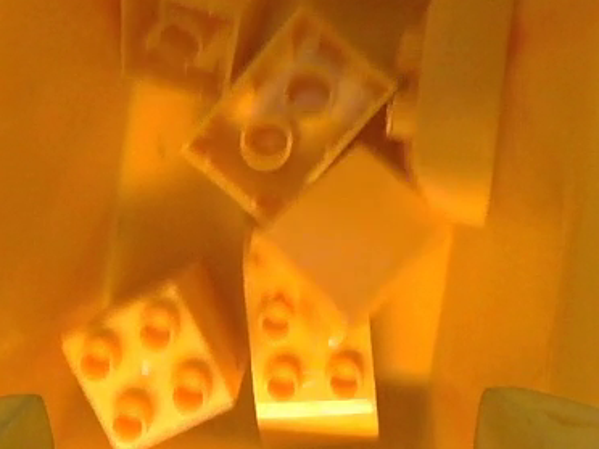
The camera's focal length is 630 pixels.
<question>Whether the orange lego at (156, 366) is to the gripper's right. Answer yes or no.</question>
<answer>no</answer>
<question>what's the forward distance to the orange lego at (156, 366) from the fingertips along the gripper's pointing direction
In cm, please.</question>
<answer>Approximately 4 centimeters.</answer>
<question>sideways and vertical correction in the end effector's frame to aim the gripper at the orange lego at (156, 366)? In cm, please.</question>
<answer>Go 2 centimeters to the left and 3 centimeters down.</answer>
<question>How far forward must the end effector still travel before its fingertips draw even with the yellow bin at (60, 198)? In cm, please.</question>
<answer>Approximately 6 centimeters.</answer>
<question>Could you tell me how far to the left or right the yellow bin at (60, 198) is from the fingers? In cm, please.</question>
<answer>Roughly 5 centimeters to the left.</answer>
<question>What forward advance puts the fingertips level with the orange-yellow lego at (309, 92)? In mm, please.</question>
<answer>I'd say 83 millimeters.</answer>
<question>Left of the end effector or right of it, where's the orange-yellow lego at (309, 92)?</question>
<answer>Pretty sure it's right.</answer>
